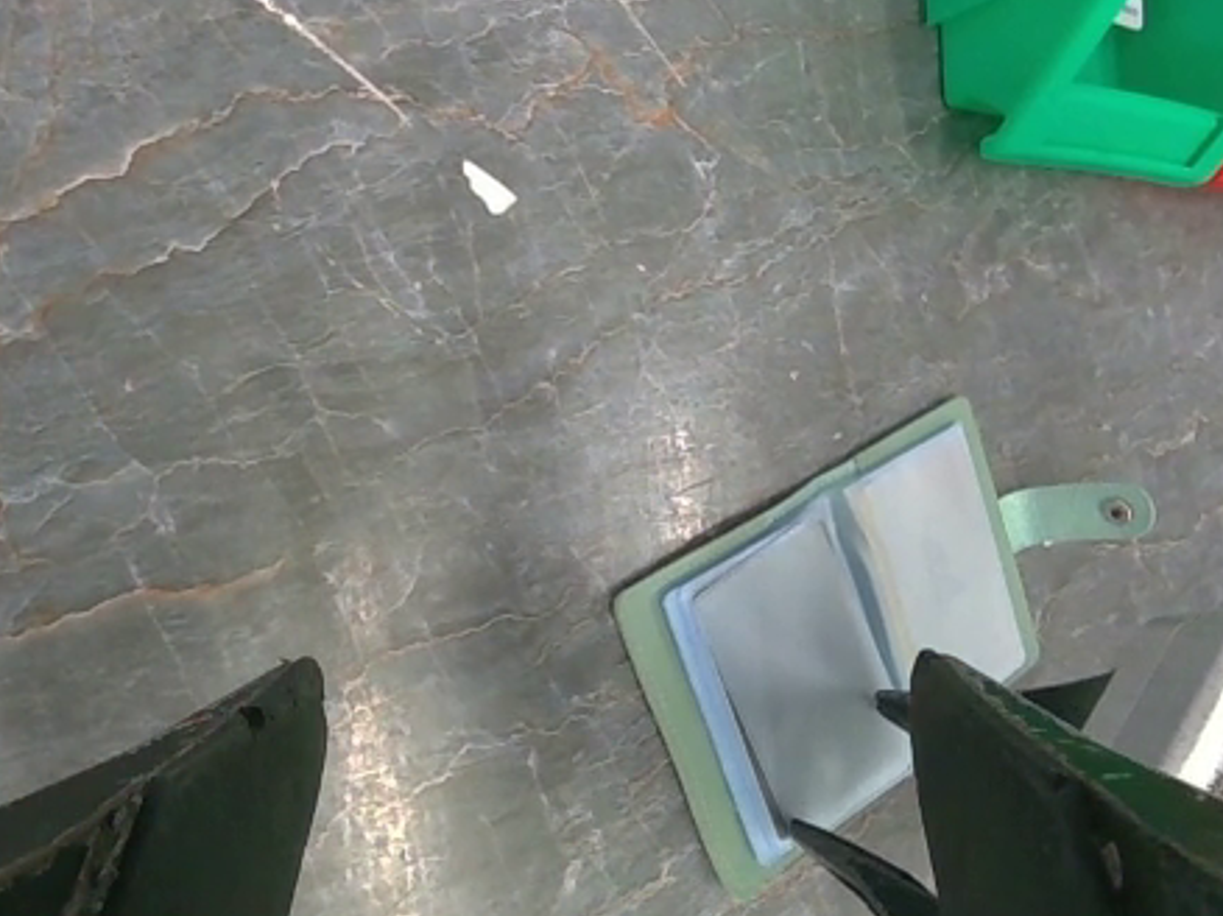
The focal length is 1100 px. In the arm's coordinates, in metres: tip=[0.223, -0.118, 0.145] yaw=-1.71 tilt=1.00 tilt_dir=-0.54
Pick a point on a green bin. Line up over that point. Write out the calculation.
Green bin: pixel (1062, 46)
Where the gripper would land: (324, 626)
Gap right in the image ≈ 0.203 m
Gap up in the image ≈ 0.170 m
Image right, in the arm's axes = (cos(yaw), sin(yaw)) = (cos(-1.71), sin(-1.71)) = (-0.139, -0.990)
Image up, in the arm's axes = (-sin(yaw), cos(yaw)) = (0.990, -0.139)
Move = gap right × image right + gap up × image up = 0.203 × (-0.139, -0.990) + 0.170 × (0.990, -0.139) = (0.140, -0.225) m
Target = tip + move = (0.223, -0.118) + (0.140, -0.225) = (0.363, -0.343) m
Length of the move = √(0.140² + (-0.225)²) = 0.265 m
Lined up before moving (within 0.02 m)? 0.265 ≥ 0.02, so no
